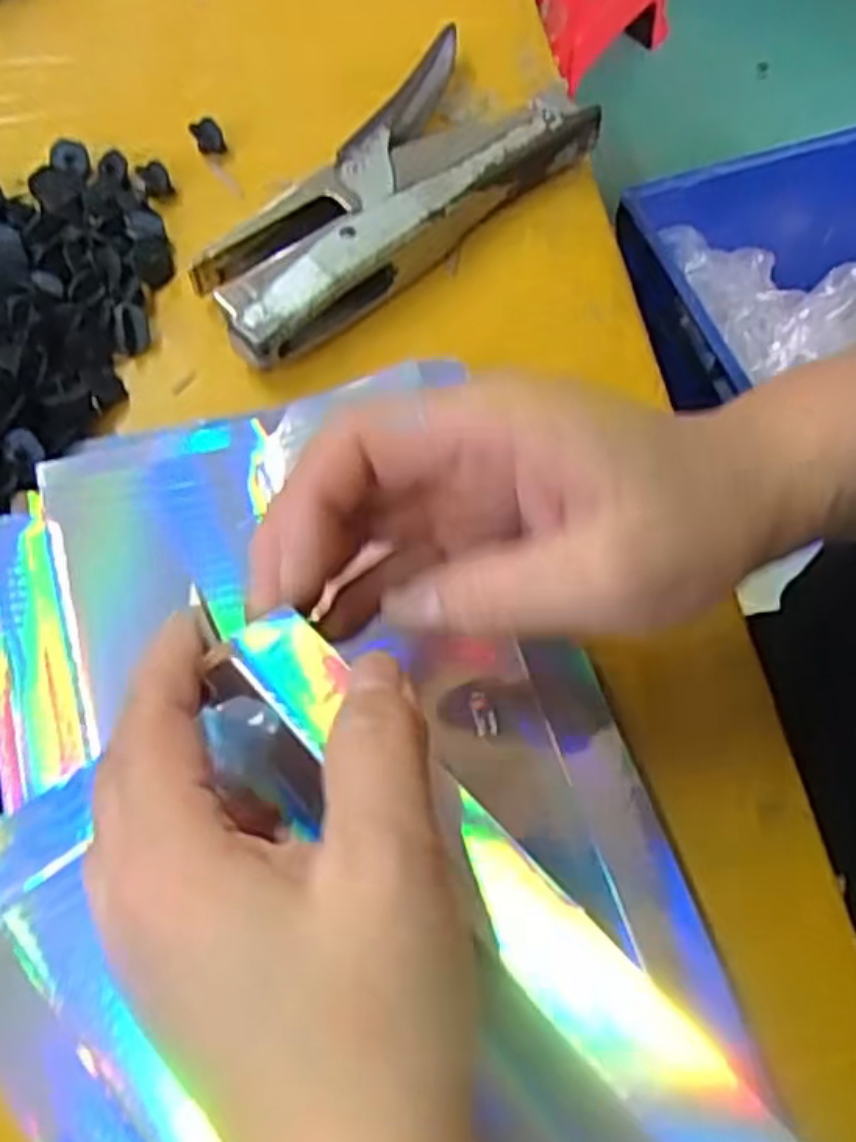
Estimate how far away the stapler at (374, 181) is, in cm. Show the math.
Edges: (258, 369), (559, 88)
Actual size ≈ 16.8 cm
Size in pixels = √((559 - 258)² + (369 - 88)²) = 412 px
Focal length ≈ 930 px
Depth = focal length · actual size / size in pixels = 930 · 16.8 / 412 = 37.9 cm
